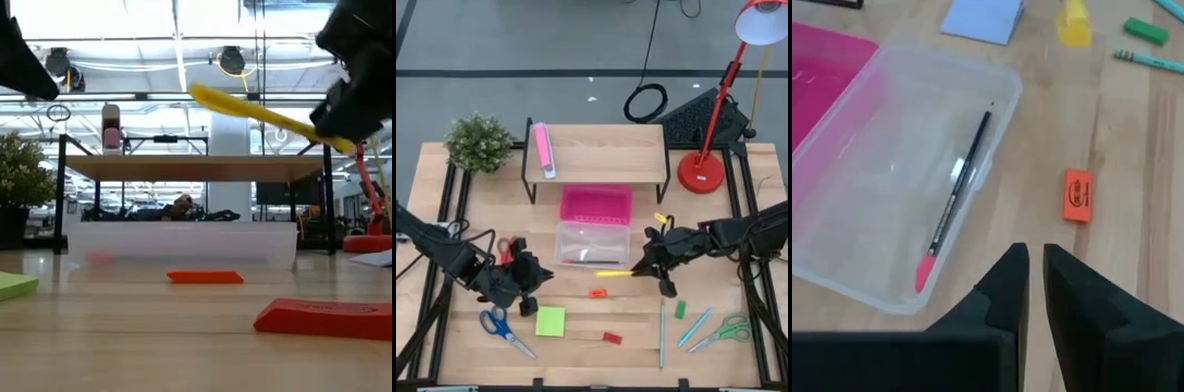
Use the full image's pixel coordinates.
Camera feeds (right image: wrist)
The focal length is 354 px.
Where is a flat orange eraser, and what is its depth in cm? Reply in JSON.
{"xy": [1077, 194], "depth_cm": 26.9}
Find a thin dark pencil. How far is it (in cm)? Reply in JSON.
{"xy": [955, 198], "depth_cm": 26.5}
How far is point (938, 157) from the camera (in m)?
0.29
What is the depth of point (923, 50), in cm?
31.1
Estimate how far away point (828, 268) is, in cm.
23.9
